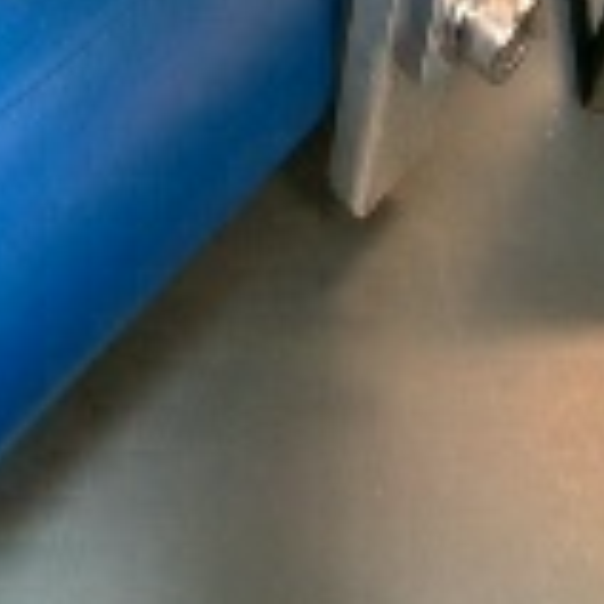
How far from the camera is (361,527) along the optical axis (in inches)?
5.10

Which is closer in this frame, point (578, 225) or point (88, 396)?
point (88, 396)

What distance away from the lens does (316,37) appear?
0.440 ft

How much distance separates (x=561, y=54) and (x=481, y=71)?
50mm

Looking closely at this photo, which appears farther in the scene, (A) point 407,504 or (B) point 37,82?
(A) point 407,504

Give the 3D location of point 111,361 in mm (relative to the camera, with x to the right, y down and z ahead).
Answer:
(-29, 7, 135)

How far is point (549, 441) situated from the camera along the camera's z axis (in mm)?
138

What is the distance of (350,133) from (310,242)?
15 mm

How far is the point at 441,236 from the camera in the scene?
15.1 cm

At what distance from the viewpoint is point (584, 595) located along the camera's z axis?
129 millimetres

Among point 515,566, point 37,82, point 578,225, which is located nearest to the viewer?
point 37,82

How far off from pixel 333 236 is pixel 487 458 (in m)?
0.036

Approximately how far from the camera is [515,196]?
0.155m

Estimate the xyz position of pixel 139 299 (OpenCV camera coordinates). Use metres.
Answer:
(-0.023, 0.000, 0.126)

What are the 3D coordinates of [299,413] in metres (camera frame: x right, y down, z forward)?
(-0.001, 0.012, 0.135)

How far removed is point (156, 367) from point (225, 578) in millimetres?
26

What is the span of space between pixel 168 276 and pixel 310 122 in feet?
0.103

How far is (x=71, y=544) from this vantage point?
12.4 centimetres

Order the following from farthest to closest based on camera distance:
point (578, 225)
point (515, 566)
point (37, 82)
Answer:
1. point (578, 225)
2. point (515, 566)
3. point (37, 82)

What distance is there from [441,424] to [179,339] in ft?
0.134

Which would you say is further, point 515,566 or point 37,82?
point 515,566

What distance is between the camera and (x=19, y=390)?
4.42 inches

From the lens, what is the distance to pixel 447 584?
128 millimetres
